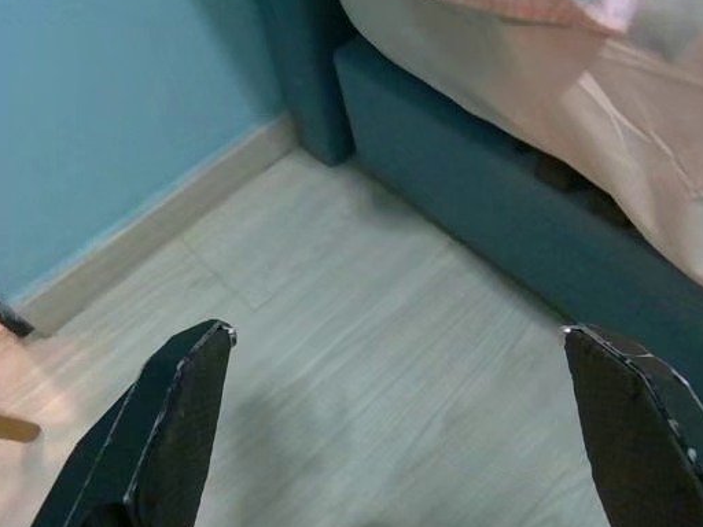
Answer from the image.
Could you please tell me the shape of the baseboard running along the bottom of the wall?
A long, straight strip

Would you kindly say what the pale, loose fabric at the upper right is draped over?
The blue bed frame

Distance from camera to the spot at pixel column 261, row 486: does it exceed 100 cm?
No

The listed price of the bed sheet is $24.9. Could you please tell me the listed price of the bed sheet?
$24.9

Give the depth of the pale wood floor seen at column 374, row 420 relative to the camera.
About 63.2 cm.

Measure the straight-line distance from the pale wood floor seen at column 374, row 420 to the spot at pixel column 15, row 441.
43.8 cm or so.

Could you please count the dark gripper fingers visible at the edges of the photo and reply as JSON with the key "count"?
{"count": 2}

